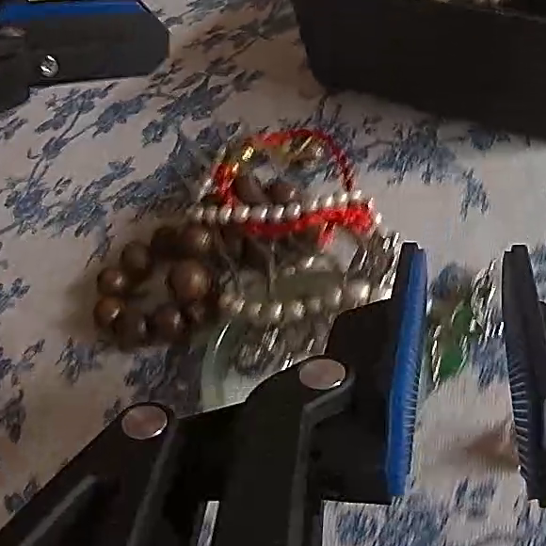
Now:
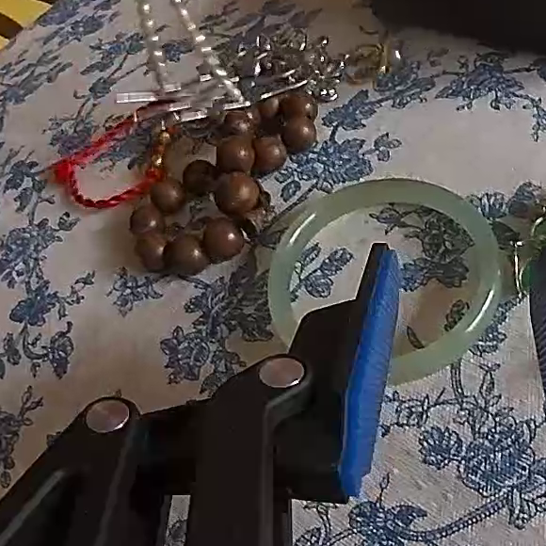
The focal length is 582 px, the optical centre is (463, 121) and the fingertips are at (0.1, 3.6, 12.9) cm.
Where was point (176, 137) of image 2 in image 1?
[120, 207]
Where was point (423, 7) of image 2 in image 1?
[358, 72]
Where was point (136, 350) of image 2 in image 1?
[83, 420]
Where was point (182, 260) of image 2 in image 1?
[127, 331]
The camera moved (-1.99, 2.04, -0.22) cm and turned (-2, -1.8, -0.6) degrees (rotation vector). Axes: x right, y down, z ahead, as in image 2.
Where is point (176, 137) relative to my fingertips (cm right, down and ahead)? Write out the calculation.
Match in image 1: (120, 207)
Lens distortion: too large to triangulate
Depth by eye ≈ 22.4 cm
Right of the camera ≈ -12.1 cm
Down from the camera ≈ 0.7 cm
From the fingertips = (right, down, depth) − fingertips = (-12.1, 0.7, 22.4) − (0.1, 3.6, 12.9) = (-12.2, -2.9, 9.5) cm
Between the fingers? no
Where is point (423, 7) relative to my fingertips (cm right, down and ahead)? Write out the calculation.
Match in image 1: (358, 72)
Lens distortion: small
Without the rotation = (358, 72) rotated by (2, 1.8, 0.6) degrees = (377, 51)
Disparity in x = 377 − 423 = -46 px
Pixels from centre = 377 − 463 = -86 px
Depth = (focal length × move right − pixels from centre × move ahead) ÷ disparity = (582 × (-1.99) − (-86) × (-0.22)) ÷ (-46) = (-1158.18 − 18.92) ÷ (-46) = -1177.1 ÷ (-46) = 25.6 cm
Right of the camera = (x − centre x) × depth ÷ focal length = (423 − 463) × 25.6 ÷ 582 = -1.8 cm
Down from the camera = (y − centre y) × depth ÷ focal length = (7 − 121) × 25.6 ÷ 582 = -5.0 cm
From the fingertips = (right, down, depth) − fingertips = (-1.8, -5.0, 25.6) − (0.1, 3.6, 12.9) = (-1.9, -8.6, 12.7) cm
Between the fingers? no
